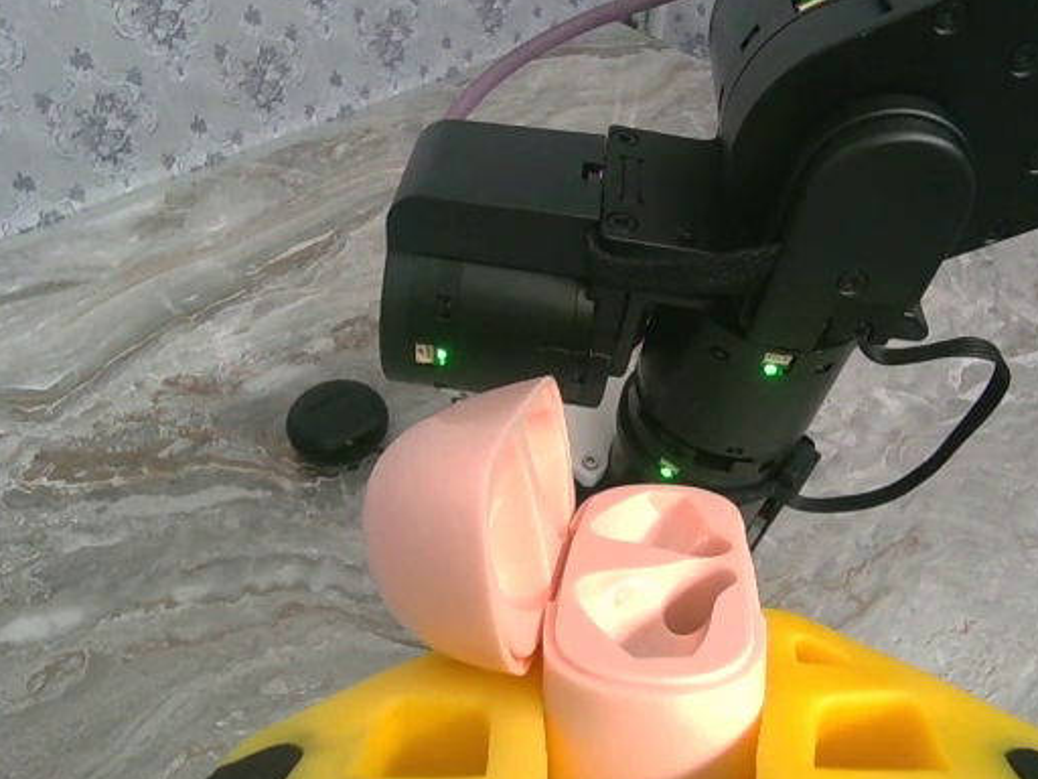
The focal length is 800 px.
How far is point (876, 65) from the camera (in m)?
0.144
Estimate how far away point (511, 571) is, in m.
0.070
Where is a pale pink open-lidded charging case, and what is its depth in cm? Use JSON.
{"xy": [635, 593], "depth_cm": 7.7}
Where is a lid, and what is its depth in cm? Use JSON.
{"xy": [469, 508], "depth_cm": 6.4}
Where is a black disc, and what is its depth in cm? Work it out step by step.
Pixel: (337, 425)
Endpoints: (286, 422), (388, 422)
Size in the image = 388 - 286 = 102 px
Real size: about 4.9 cm
Distance from the camera = focal length * real size / size in the image = 800 * 4.9 / 102 = 38.4 cm
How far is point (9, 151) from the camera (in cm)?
48.6
